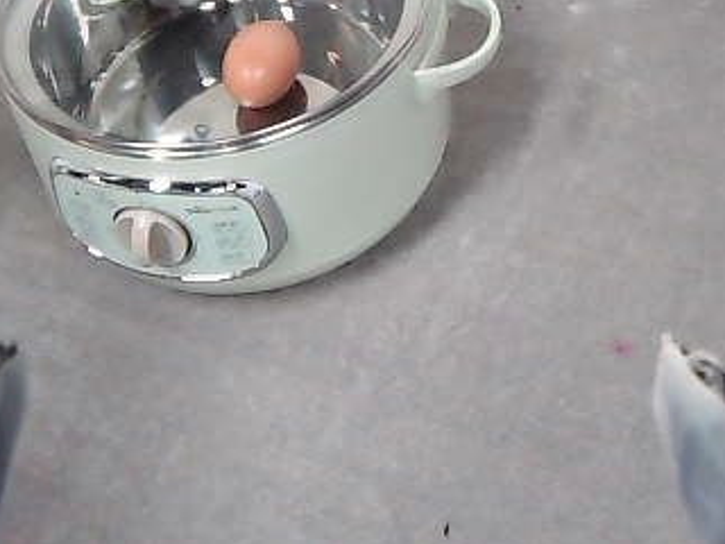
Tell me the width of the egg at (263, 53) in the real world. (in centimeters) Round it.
About 4 centimeters, judging by the image.
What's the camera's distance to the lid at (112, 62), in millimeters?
Somewhere near 619 millimeters.
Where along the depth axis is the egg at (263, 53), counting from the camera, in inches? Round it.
I'd say 23 inches.
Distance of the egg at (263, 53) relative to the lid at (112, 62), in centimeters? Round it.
I'd say 10 centimeters.
